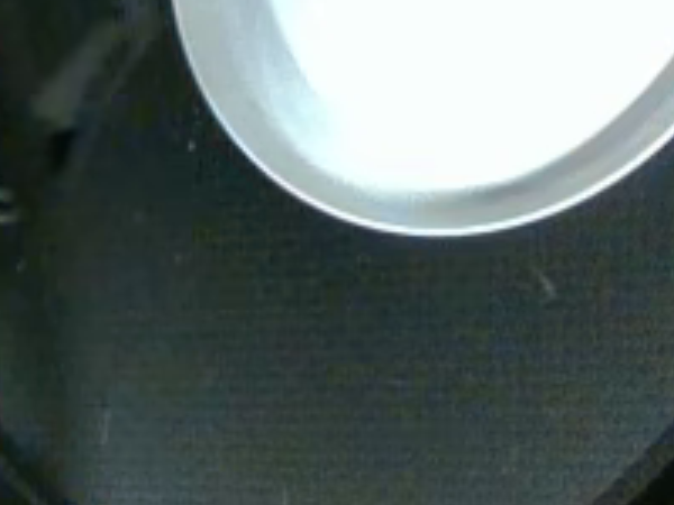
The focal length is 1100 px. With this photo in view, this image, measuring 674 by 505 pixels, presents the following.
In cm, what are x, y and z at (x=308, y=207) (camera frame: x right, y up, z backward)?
(-0.8, 1.4, -35.7)

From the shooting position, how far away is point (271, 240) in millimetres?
362

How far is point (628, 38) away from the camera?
31.3 cm

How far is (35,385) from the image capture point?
40.0 centimetres

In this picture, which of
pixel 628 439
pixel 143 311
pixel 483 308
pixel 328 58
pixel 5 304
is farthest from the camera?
pixel 5 304

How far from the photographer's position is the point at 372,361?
1.127 ft

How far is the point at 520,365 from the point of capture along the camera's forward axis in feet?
1.057

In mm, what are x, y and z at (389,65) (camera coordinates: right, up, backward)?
(17, 57, -346)

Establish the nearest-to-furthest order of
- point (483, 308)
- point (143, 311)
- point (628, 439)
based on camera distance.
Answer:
point (628, 439) → point (483, 308) → point (143, 311)

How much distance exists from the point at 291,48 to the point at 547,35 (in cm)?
8.4

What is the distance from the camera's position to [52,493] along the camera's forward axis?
0.394 meters

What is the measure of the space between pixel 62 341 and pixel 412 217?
0.470 ft

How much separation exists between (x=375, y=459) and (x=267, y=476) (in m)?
0.039

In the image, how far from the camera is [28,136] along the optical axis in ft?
0.819

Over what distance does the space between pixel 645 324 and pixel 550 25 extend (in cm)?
9.2

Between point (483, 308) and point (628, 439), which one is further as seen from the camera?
point (483, 308)

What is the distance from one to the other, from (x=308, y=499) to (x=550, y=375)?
90 mm

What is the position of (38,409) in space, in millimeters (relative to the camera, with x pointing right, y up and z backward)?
(-106, -57, -399)

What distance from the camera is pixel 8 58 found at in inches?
9.62

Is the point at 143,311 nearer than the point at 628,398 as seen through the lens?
No

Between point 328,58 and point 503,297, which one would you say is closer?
point 503,297

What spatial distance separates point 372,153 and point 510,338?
0.072 meters

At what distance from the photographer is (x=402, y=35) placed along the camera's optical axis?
345mm
